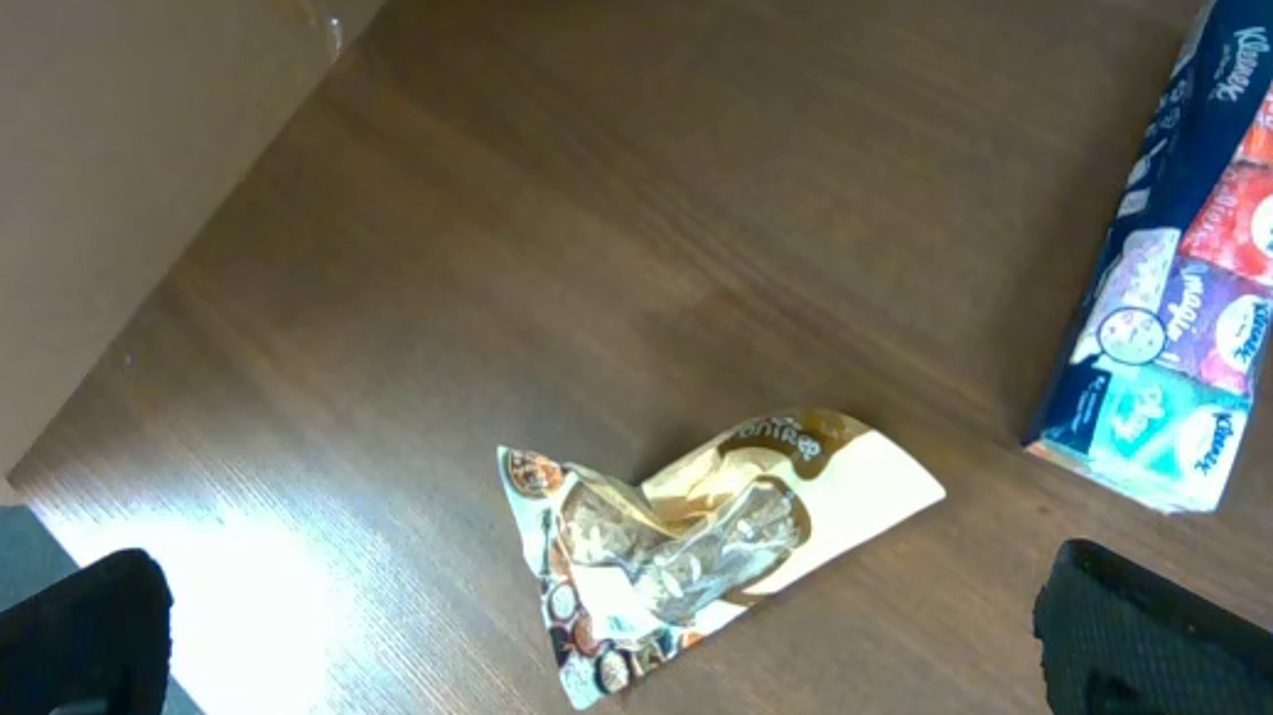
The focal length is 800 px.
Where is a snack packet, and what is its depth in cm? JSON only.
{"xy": [657, 556], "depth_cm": 39.2}
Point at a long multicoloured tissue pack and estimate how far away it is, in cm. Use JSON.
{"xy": [1143, 411], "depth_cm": 35.1}
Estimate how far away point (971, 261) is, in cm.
44.4
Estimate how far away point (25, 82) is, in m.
0.427
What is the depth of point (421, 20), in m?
0.586
